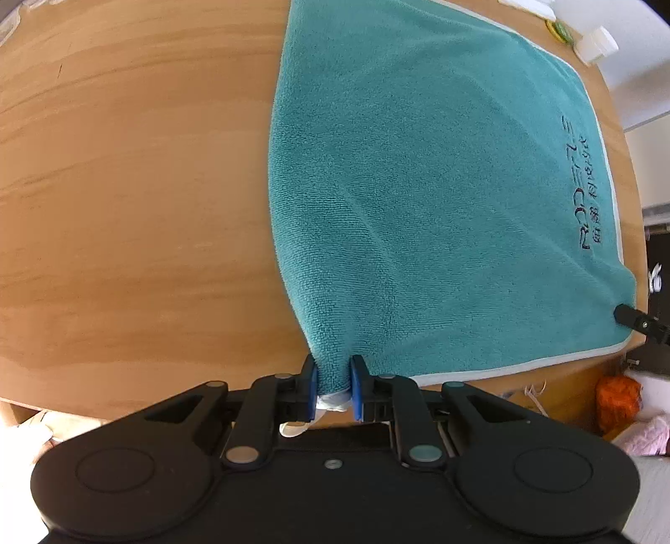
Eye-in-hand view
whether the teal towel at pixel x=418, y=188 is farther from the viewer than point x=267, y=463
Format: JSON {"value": true}
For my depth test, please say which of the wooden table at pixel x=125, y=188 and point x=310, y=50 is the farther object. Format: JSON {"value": "point x=310, y=50"}
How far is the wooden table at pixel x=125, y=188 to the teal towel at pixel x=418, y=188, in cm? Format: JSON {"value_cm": 17.3}
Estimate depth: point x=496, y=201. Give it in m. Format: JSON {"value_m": 0.194}
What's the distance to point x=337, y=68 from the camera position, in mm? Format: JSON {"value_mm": 172}
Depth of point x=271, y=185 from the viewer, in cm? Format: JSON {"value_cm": 15.8}
